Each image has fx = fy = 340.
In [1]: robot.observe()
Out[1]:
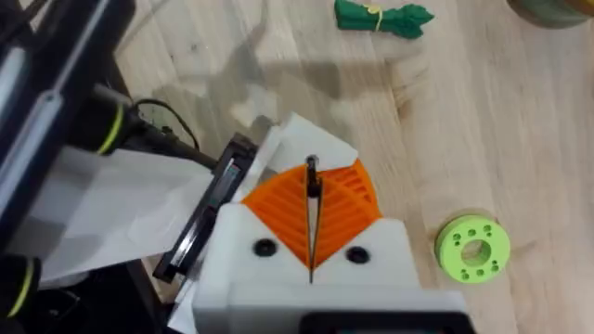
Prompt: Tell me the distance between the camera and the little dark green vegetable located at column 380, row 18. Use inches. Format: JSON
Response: {"result_in": 13.9}

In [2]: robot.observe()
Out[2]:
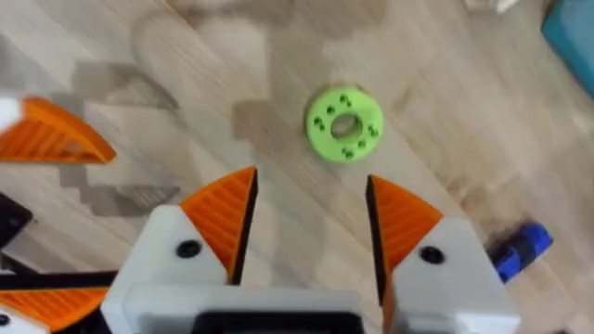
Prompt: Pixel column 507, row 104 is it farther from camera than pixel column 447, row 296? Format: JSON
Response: {"result": true}

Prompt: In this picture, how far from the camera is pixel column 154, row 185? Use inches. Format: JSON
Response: {"result_in": 16.0}

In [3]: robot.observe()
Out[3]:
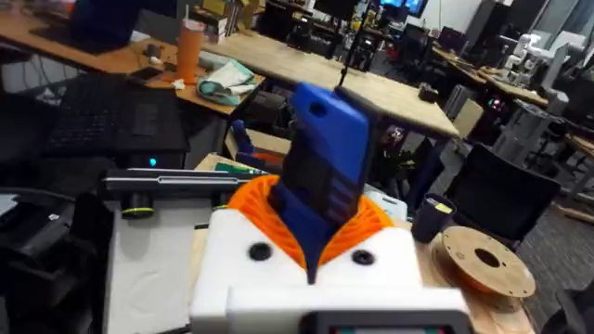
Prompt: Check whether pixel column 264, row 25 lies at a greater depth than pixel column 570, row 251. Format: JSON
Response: {"result": true}

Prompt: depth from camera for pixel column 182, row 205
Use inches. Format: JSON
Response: {"result_in": 10.0}

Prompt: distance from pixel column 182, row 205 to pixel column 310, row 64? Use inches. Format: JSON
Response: {"result_in": 103.1}

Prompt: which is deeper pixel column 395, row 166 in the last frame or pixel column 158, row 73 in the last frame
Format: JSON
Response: {"result": "pixel column 395, row 166 in the last frame"}

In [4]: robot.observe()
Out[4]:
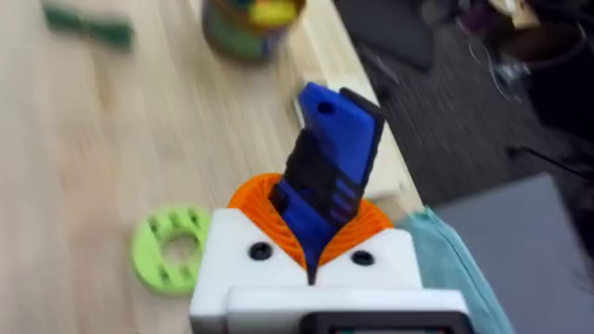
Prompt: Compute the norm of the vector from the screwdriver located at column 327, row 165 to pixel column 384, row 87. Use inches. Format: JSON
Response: {"result_in": 75.7}

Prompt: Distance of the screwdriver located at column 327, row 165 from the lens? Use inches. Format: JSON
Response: {"result_in": 5.8}

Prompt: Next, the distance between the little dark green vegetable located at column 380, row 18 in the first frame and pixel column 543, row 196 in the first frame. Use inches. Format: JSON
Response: {"result_in": 12.0}

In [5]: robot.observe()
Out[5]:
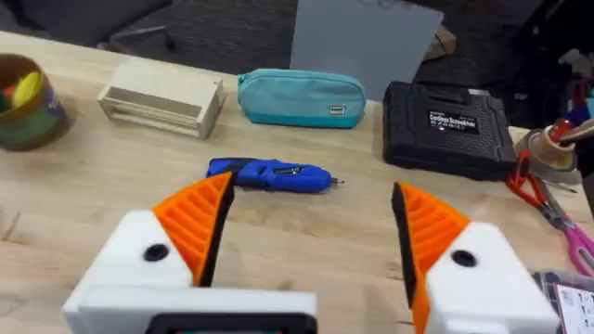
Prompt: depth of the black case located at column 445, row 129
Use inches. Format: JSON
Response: {"result_in": 23.6}

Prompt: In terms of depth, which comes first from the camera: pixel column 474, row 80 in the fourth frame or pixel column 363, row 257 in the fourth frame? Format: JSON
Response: {"result": "pixel column 363, row 257 in the fourth frame"}

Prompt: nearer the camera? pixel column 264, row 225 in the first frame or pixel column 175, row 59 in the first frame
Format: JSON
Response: {"result": "pixel column 264, row 225 in the first frame"}

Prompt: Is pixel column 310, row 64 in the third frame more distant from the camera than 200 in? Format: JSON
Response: {"result": false}

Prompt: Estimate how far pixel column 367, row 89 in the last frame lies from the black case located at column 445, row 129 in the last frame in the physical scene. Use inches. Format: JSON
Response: {"result_in": 42.9}

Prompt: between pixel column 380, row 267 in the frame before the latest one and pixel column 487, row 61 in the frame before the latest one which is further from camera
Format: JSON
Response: {"result": "pixel column 487, row 61 in the frame before the latest one"}

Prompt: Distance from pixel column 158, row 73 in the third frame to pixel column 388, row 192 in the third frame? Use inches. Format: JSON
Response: {"result_in": 75.2}

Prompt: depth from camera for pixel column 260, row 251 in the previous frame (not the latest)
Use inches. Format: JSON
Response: {"result_in": 4.7}

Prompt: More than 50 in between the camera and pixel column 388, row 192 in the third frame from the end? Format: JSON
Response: {"result": true}

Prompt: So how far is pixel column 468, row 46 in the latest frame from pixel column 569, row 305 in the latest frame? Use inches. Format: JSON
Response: {"result_in": 84.8}

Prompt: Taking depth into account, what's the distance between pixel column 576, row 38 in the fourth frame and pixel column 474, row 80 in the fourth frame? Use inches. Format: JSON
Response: {"result_in": 26.8}

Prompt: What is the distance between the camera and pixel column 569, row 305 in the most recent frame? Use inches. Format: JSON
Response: {"result_in": 19.2}

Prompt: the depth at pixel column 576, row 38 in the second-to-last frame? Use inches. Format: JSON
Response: {"result_in": 88.9}

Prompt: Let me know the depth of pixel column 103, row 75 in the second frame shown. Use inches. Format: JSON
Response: {"result_in": 14.0}

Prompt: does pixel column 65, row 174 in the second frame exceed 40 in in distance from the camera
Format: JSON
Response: {"result": false}

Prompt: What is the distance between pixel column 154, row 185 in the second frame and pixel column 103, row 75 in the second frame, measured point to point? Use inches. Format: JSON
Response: {"result_in": 5.2}

